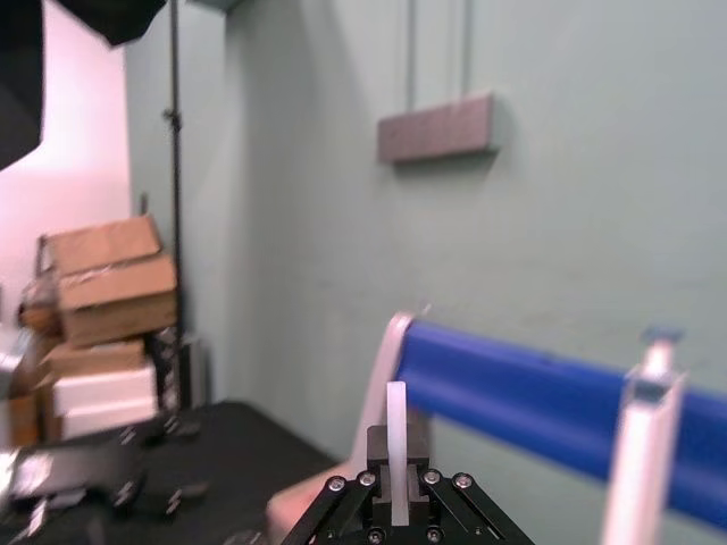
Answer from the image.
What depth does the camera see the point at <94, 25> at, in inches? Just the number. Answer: 40
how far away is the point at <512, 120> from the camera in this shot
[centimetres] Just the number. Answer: 72
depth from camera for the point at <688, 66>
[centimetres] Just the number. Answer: 54
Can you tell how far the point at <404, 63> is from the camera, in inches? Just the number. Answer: 35
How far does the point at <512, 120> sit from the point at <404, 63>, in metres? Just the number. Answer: 0.29
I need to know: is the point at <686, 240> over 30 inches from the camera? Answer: no
